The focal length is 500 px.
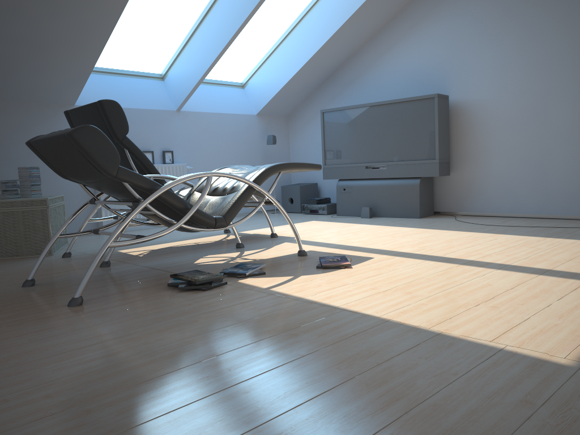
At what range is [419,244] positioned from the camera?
411 cm

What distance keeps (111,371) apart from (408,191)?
4886 millimetres

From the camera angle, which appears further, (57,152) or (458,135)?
(458,135)

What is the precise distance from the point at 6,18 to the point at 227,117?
3329 millimetres

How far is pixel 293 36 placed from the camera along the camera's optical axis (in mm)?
6894

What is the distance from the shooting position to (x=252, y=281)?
3.03m

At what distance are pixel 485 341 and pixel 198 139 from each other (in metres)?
5.65

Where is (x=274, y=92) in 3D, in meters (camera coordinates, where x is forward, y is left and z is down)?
(7.27, 0.23, -1.81)

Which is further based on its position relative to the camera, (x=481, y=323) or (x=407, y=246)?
(x=407, y=246)

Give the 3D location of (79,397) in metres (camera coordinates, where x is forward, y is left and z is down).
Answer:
(1.53, 0.64, 0.55)

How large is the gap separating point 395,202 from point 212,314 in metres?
4.23

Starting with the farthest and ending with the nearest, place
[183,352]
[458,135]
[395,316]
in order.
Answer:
1. [458,135]
2. [395,316]
3. [183,352]

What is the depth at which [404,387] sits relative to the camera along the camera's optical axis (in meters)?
1.50

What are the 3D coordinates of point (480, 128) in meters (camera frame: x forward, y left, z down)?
(5.85, -2.21, -1.03)

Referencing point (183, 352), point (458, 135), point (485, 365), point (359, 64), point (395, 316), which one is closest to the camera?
point (485, 365)

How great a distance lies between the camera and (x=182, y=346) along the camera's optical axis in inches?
76.3

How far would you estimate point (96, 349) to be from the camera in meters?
1.95

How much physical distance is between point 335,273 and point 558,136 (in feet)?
11.5

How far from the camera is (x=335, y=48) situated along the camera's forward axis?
6.73 m

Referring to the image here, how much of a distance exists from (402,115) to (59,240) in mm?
4060

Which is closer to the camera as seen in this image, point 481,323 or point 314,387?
point 314,387

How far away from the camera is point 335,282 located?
289 centimetres

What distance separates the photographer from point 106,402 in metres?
1.49
